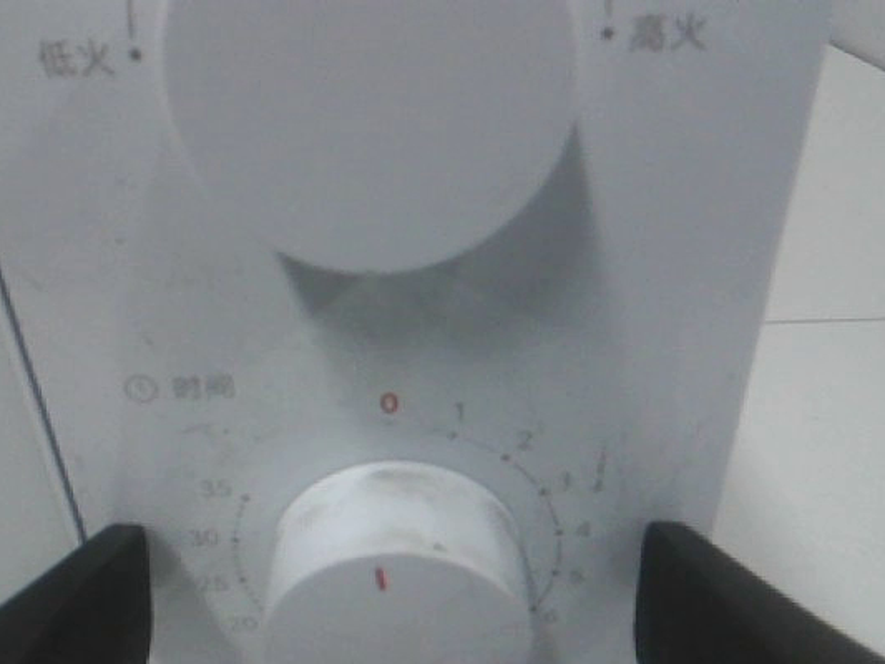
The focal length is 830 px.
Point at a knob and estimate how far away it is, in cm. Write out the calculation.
Location: (399, 629)
Endpoints: (268, 597), (527, 597)
Size in the image = 527 − 268 = 259 px
Physical size ≈ 3.3 cm
Distance = focal length × physical size ÷ size in the image = 830 × 3.3 ÷ 259 = 10.6 cm
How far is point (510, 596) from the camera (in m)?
0.106
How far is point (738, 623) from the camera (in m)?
0.092
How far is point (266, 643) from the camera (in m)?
0.110
